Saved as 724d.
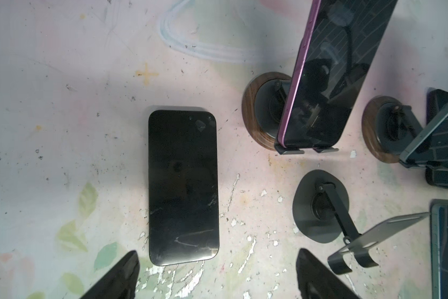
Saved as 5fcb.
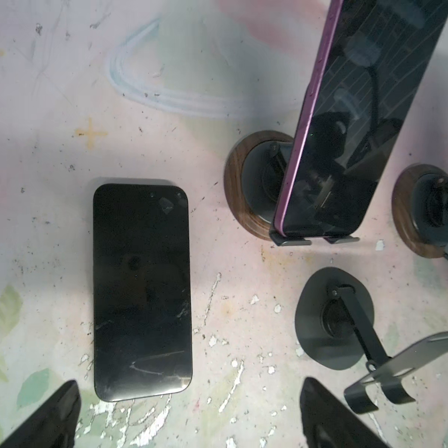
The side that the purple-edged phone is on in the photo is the right.
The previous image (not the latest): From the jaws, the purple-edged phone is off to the right as seen in the photo.
